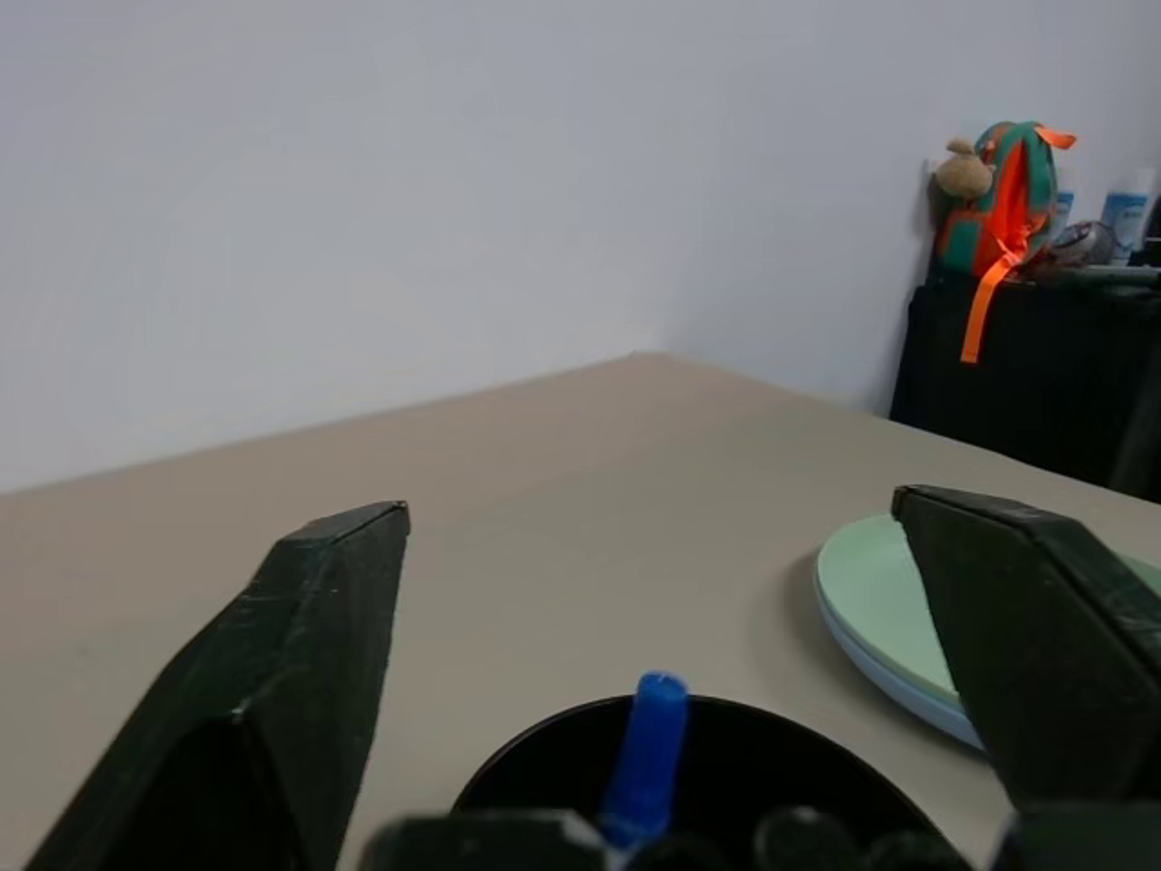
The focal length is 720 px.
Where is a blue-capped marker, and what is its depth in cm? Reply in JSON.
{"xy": [644, 753], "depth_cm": 19.3}
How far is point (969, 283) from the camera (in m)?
1.085
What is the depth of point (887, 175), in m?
0.982
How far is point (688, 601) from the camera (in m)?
0.374
